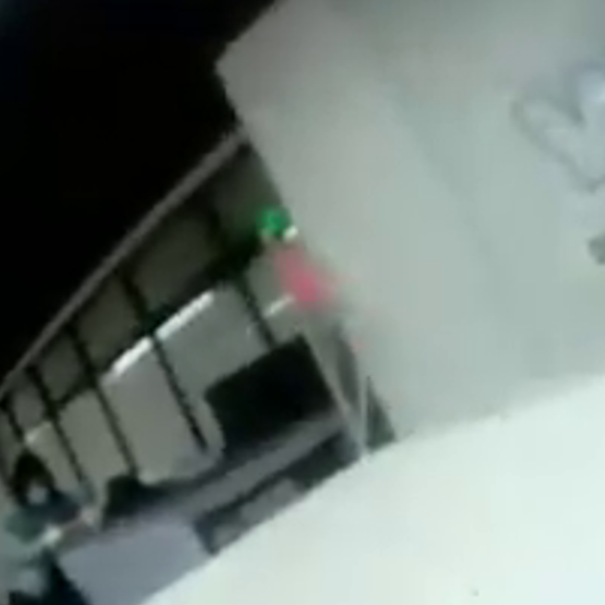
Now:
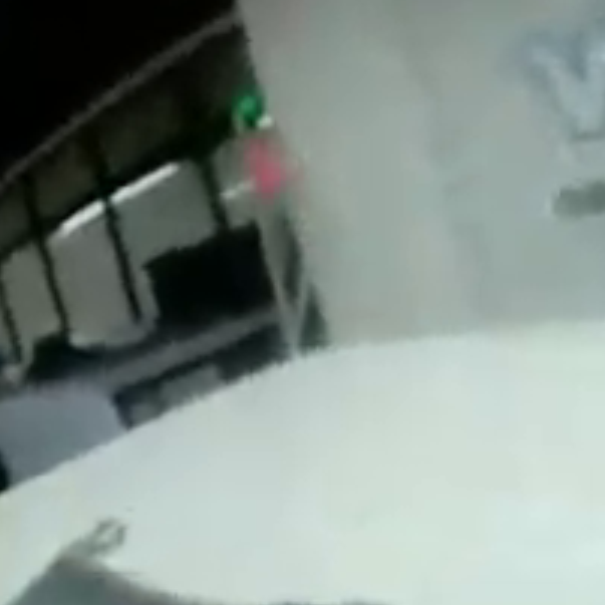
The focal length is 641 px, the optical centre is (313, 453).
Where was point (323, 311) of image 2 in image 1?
[385, 407]
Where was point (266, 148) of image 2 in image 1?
[297, 259]
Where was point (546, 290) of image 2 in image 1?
[595, 342]
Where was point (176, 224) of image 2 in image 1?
[224, 350]
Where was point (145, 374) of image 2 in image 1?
[222, 499]
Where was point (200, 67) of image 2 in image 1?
[218, 191]
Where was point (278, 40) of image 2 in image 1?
[286, 151]
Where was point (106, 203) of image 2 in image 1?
[153, 338]
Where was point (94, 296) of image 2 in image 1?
[157, 432]
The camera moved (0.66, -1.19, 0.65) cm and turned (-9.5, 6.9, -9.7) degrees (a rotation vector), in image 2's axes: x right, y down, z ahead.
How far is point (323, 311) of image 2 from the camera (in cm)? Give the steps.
Match in image 1: (385, 407)
Lens distortion: small
Corrected for the turn = (385, 407) rotated by (9.5, -6.9, 9.7) degrees = (324, 306)
Disparity in y = 306 − 311 = -5 px, too small to triangulate
Depth ≈ 279.2 cm
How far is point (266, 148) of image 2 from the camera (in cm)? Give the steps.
Match in image 1: (297, 259)
Lens distortion: too large to triangulate
Depth ≈ 257.2 cm
